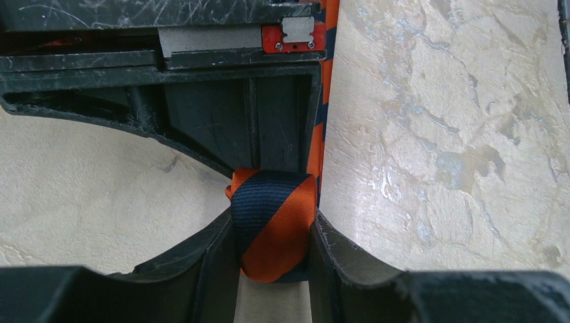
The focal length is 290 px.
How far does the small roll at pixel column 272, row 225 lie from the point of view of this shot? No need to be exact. approximately 0.12 meters
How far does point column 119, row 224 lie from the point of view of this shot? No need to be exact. approximately 0.15 meters
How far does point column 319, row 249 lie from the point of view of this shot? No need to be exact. approximately 0.09 meters
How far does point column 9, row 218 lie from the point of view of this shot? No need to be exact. approximately 0.15 meters
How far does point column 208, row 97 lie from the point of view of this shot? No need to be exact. approximately 0.10 meters
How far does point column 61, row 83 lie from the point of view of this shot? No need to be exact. approximately 0.08 meters
